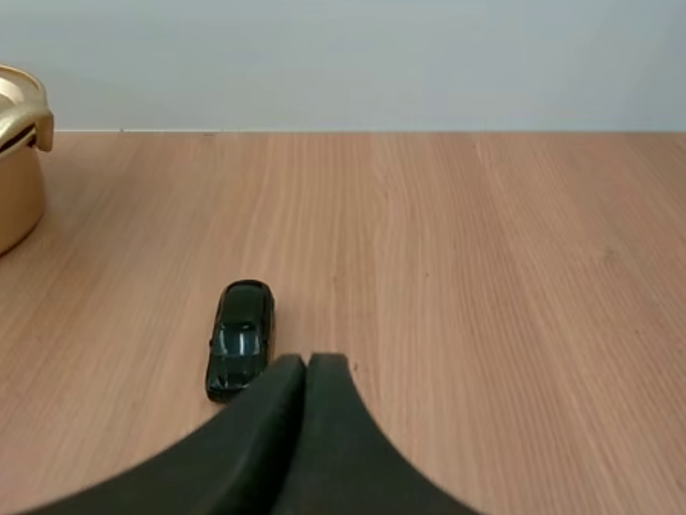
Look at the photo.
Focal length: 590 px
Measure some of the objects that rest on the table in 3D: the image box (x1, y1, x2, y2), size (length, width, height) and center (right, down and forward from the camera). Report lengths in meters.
1. black toy car: [206, 280, 275, 402], [0.060, 0.027, 0.021], [-0.046, 0.042, 0.288] m

